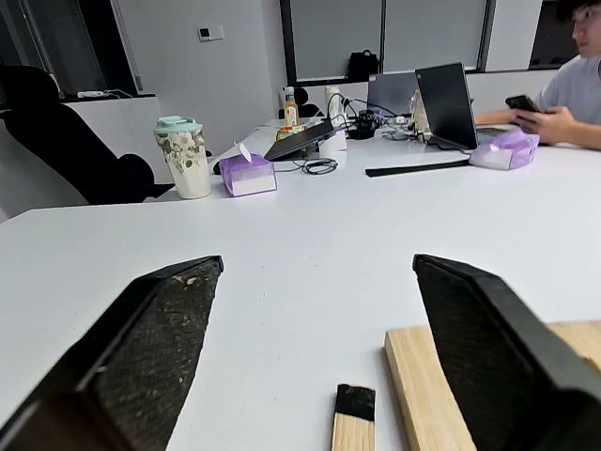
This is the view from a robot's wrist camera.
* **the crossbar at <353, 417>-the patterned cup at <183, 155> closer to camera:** The crossbar
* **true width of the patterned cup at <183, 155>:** 7.2cm
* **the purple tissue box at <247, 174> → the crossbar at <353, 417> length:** 46.6cm
